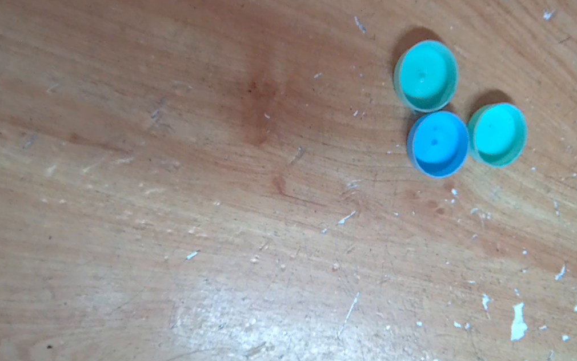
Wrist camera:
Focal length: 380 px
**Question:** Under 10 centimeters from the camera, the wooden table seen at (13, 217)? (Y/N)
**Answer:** N

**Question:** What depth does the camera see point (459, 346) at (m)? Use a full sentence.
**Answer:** The camera is separated from point (459, 346) by 0.185 meters.

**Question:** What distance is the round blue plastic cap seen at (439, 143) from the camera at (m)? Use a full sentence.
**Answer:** The round blue plastic cap seen at (439, 143) has a depth from the camera of 0.165 meters.

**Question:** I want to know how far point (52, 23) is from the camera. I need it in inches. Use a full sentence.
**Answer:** The depth of point (52, 23) is 5.7 inches.

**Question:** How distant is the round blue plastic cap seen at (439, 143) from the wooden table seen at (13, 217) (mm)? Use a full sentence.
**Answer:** Between the wooden table seen at (13, 217) and the round blue plastic cap seen at (439, 143), the distance is 171 millimeters.

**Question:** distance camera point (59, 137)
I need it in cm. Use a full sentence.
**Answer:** From the viewpoint of this photo, point (59, 137) is 15.1 centimeters away.

